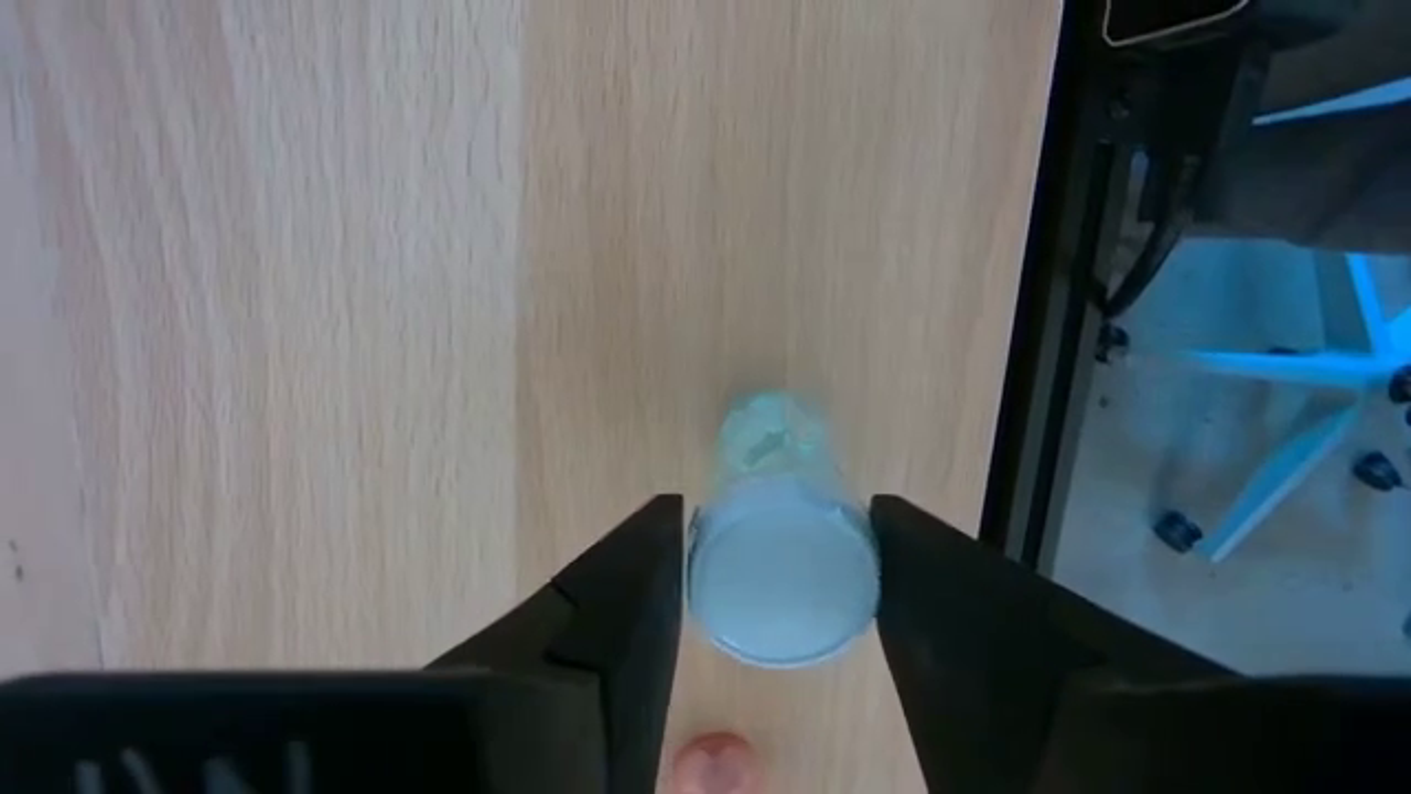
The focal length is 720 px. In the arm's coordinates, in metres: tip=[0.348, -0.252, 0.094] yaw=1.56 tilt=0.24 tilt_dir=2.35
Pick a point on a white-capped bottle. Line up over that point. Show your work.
White-capped bottle: pixel (779, 578)
Where the gripper would land: (777, 527)
Offset right in the image: about -0.004 m
Offset up in the image: about -0.002 m
Image right, in the arm's axes = (cos(yaw), sin(yaw)) = (cos(1.56), sin(1.56)) = (0.011, 1.000)
Image up, in the arm's axes = (-sin(yaw), cos(yaw)) = (-1.000, 0.011)
Move = offset right * image right + offset up * image up = -0.004 * (0.011, 1.000) + (-0.002) * (-1.000, 0.011) = (0.002, -0.004) m
Target = tip + move = (0.348, -0.252) + (0.002, -0.004) = (0.350, -0.256) m
Length of the move = sqrt(0.002^2 + (-0.004)^2) = 0.004 m
Lined up before moving (within 0.02 m)? 0.004 < 0.02, so yes
